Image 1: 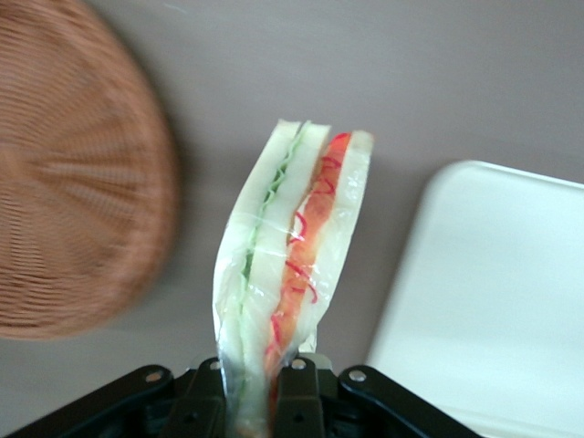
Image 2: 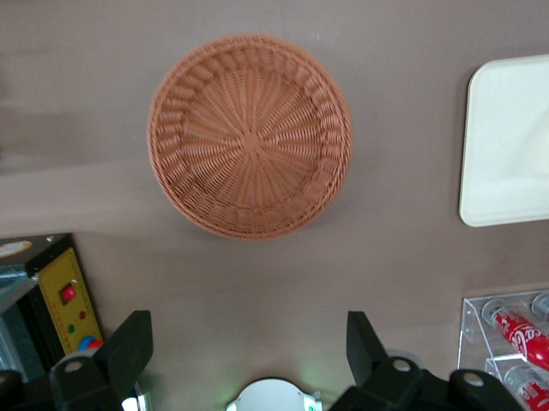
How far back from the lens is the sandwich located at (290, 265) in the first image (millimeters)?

121

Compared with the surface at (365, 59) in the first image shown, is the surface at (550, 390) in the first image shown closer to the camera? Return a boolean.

false

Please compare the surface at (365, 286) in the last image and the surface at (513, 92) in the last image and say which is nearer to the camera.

surface at (513, 92) in the last image

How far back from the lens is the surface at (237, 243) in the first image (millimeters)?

123

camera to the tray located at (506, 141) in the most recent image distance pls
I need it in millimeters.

539

